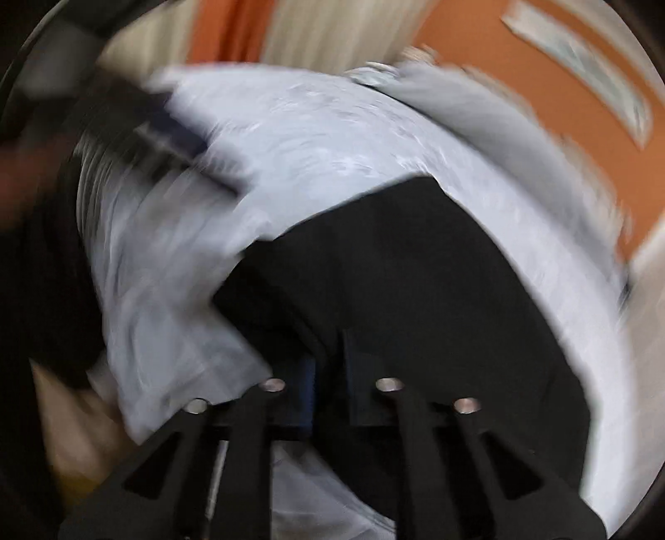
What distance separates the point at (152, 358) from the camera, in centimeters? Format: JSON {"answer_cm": 9.6}
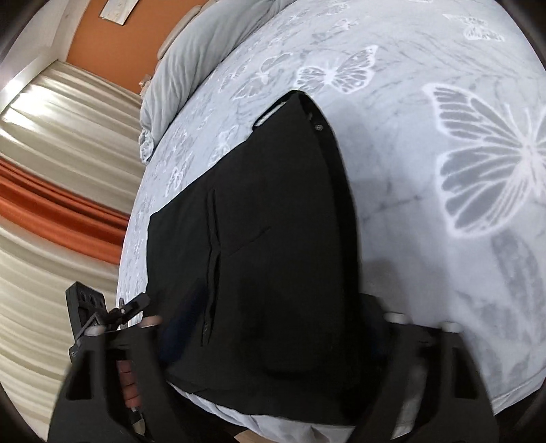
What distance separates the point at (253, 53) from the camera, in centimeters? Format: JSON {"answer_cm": 42.6}
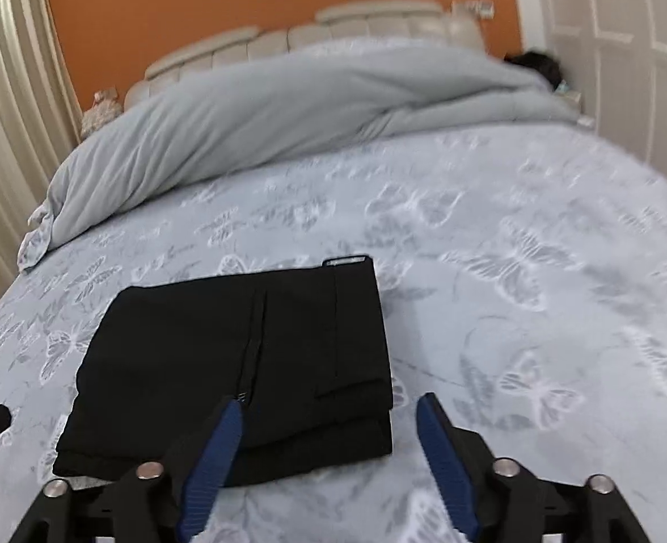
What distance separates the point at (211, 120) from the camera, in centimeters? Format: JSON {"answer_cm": 68.0}
